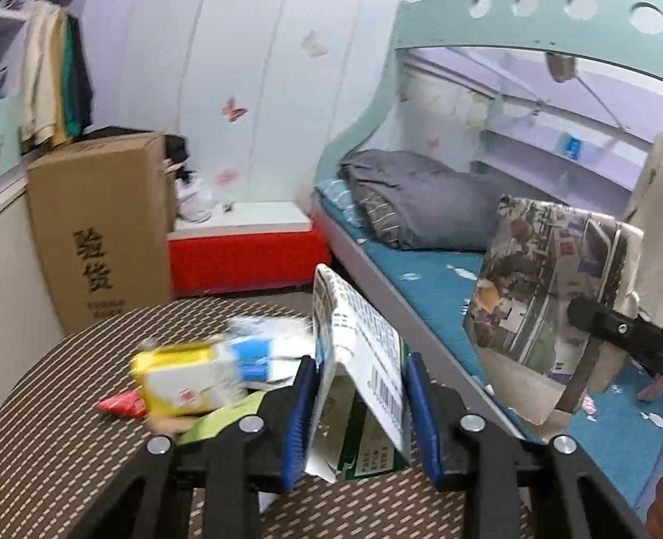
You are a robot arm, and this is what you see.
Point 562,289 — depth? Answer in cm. Approx. 14.9 centimetres.
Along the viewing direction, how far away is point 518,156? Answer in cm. Approx. 168.7 centimetres.
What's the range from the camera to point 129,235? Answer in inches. Approx. 32.5 inches.
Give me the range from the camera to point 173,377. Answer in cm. Approx. 23.2 centimetres.
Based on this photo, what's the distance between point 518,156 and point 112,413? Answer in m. Approx. 2.223 metres.
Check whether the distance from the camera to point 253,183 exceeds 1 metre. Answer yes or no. Yes.
